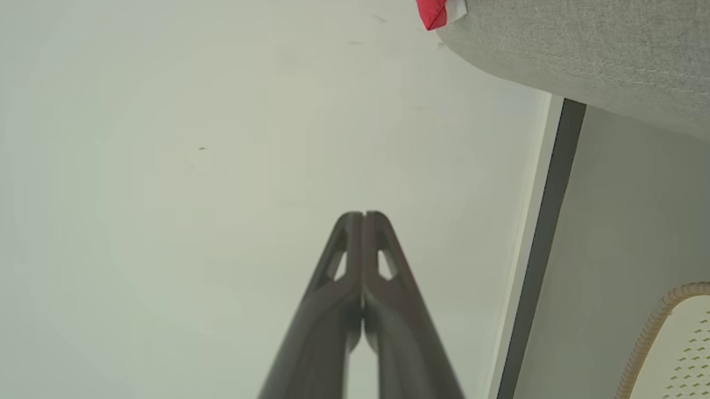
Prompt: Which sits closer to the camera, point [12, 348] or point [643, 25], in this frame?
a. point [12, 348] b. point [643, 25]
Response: b

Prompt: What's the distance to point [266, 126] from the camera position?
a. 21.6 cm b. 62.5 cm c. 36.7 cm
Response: b

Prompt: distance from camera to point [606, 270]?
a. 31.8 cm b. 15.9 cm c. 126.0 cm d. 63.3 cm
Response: d

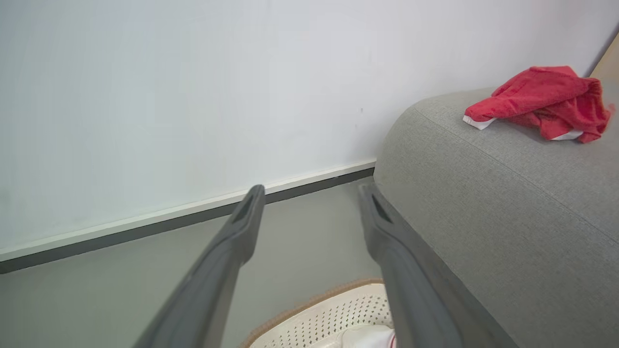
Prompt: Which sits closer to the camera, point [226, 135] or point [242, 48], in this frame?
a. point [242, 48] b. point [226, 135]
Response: a

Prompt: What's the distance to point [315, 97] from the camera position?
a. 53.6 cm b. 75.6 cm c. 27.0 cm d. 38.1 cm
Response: a

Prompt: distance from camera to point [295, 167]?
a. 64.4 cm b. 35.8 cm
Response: a

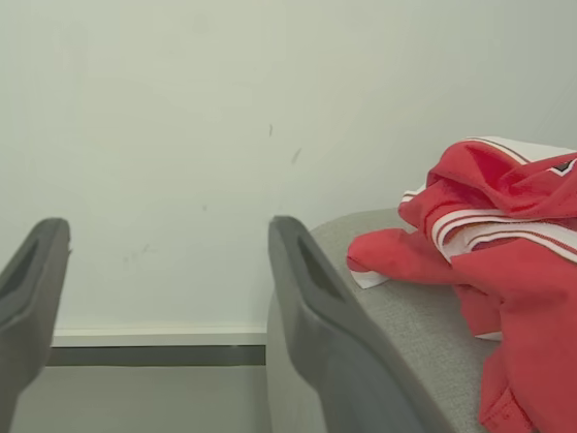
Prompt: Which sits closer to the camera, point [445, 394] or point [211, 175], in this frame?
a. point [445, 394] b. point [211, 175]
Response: a

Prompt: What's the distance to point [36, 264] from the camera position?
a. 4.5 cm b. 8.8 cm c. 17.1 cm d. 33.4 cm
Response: b

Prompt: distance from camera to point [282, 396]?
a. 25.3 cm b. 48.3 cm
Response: b

